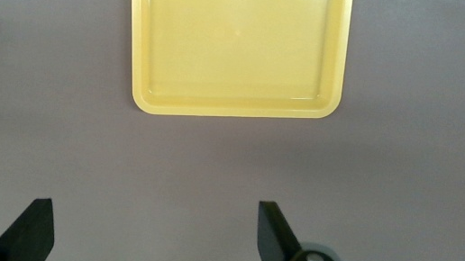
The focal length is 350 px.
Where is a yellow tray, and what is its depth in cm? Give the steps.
Location: (241, 23)
Edge pixels: (133, 27), (348, 32)
Span in pixels = sqrt((348 - 133)^2 + (32 - 27)^2) = 215 px
True span ≈ 33.5 cm
Depth = focal length * true span / span in pixels = 350 * 33.5 / 215 = 54.5 cm
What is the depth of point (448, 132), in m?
0.594
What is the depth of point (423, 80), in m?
0.576
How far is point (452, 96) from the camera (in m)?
0.581
